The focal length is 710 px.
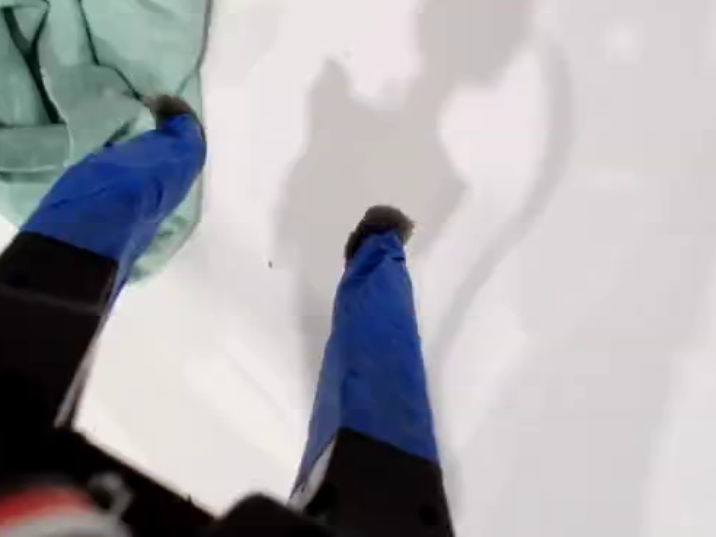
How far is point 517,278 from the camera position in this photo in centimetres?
32.2

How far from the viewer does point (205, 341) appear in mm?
383

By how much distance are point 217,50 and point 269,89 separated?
3.2cm

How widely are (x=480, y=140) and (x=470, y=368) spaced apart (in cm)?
10.5

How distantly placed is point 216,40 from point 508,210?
15.9 cm

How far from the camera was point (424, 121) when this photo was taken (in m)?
0.326

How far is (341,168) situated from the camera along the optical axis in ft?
1.100

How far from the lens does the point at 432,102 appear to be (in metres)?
0.321

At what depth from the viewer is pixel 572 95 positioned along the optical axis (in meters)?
0.290

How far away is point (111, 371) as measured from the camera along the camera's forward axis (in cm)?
39.6

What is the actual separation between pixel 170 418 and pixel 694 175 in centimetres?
28.5

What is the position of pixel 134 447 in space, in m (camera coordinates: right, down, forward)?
(-0.125, 0.100, 0.399)

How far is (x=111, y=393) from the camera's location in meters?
0.398

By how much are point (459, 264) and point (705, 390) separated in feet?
0.375

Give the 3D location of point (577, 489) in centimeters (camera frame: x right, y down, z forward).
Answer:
(9.8, 10.0, 32.4)

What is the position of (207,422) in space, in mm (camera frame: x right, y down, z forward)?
(-82, 84, 389)

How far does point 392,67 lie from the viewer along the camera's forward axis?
0.326 meters

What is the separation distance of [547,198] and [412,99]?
0.250 feet
